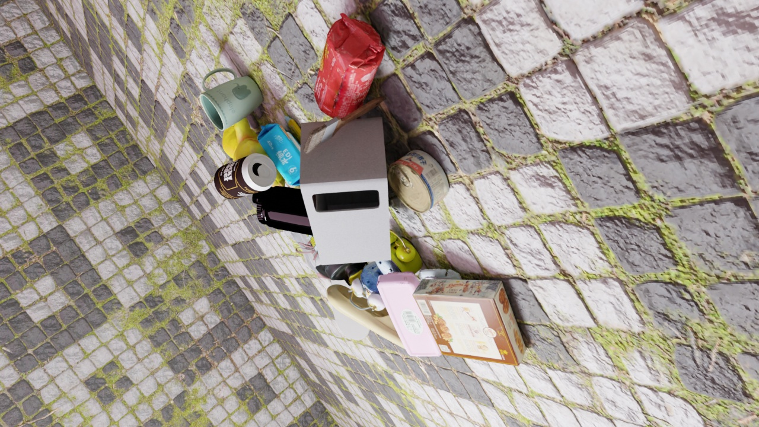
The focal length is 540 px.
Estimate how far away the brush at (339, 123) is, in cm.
73.1
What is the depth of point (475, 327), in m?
0.847
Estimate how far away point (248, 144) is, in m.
1.117
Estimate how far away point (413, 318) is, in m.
0.945
